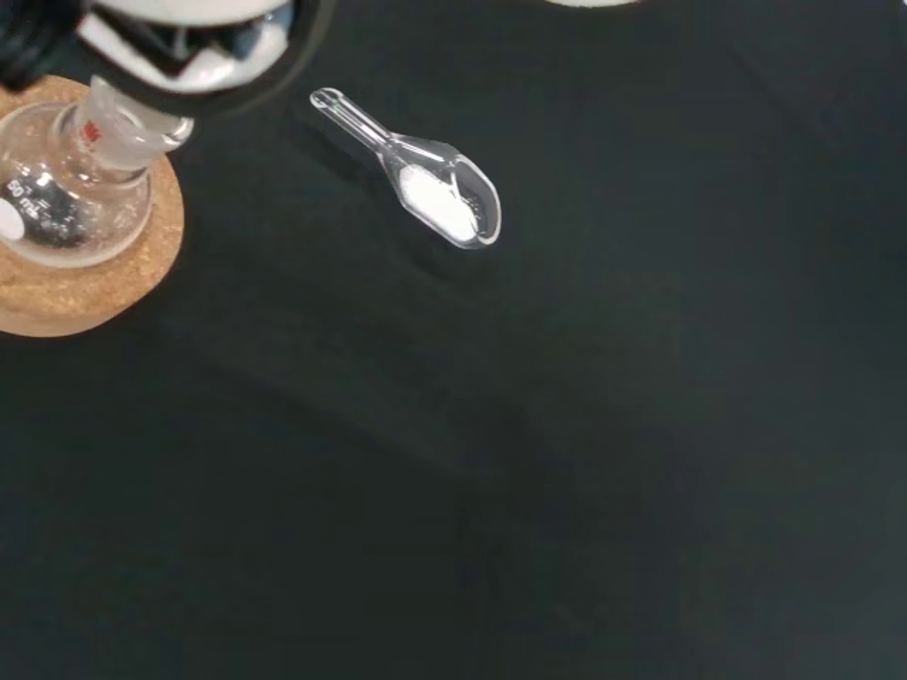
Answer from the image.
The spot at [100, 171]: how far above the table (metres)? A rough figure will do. 0.06
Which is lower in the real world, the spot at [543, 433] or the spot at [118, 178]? spot at [543, 433]
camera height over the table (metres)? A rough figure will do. 0.29
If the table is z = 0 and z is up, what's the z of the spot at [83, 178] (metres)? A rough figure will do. 0.06
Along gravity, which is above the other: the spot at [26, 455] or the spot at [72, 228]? spot at [72, 228]
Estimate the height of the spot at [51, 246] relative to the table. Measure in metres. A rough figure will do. 0.04
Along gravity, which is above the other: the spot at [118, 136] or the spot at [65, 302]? spot at [118, 136]
